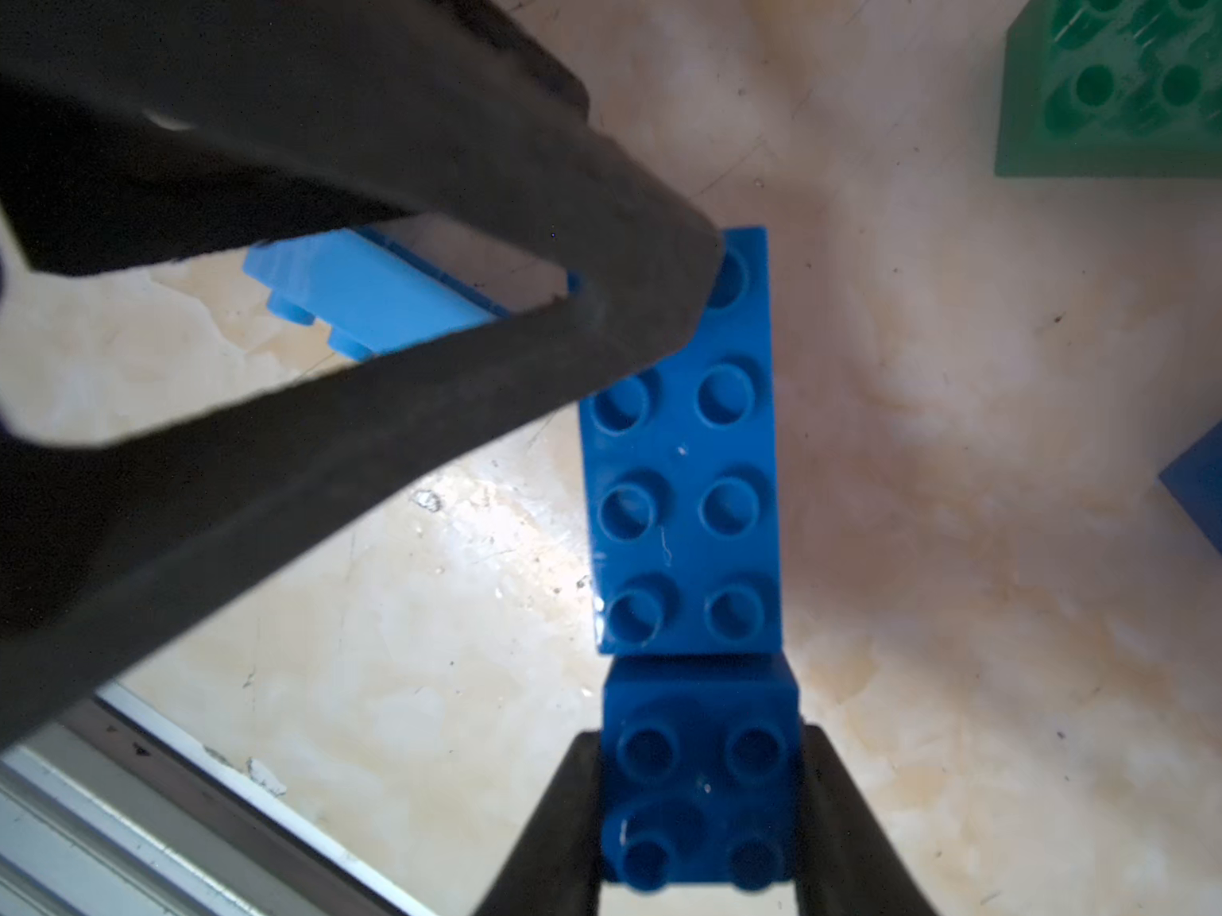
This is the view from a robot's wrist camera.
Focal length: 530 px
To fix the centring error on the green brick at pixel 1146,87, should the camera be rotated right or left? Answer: right
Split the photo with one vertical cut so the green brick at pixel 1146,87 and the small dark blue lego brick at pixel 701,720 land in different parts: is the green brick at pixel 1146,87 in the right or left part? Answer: right
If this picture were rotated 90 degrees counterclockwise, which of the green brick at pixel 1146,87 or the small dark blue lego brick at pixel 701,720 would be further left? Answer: the green brick
